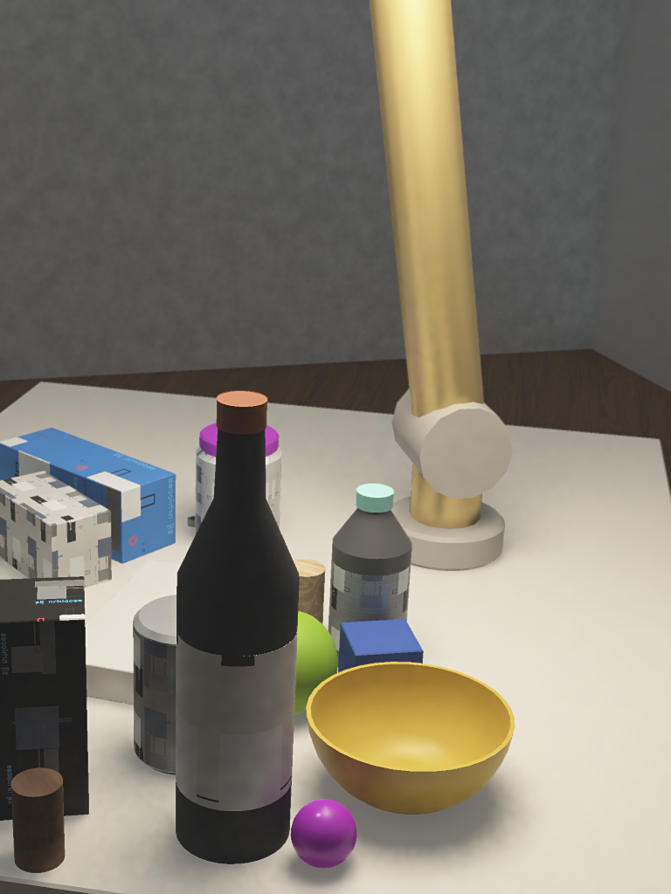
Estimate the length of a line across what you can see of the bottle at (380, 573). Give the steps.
Actual size ≈ 6.3 cm
Edges: (331, 571), (410, 575)
Size in pixels = √((410 − 331)² + (575 − 571)²) = 79 px
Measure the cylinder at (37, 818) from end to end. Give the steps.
Actual size ≈ 6.4 cm
Edges: (36, 768), (39, 872)
Size in pixels = √((39 − 36)² + (872 − 768)²) = 104 px
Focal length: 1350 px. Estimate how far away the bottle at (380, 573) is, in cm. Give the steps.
Depth = focal length × actual size / size in pixels = 1350 × 6.3 / 79 = 107.7 cm
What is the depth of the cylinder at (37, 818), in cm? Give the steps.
Depth = focal length × actual size / size in pixels = 1350 × 6.4 / 104 = 83.1 cm
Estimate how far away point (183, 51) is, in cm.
431.7
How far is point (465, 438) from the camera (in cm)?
126.3
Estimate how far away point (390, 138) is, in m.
1.19
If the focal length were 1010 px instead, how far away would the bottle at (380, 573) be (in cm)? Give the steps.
Depth = focal length × actual size / size in pixels = 1010 × 6.3 / 79 = 80.5 cm
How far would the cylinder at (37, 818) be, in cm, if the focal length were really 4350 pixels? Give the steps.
Depth = focal length × actual size / size in pixels = 4350 × 6.4 / 104 = 267.7 cm
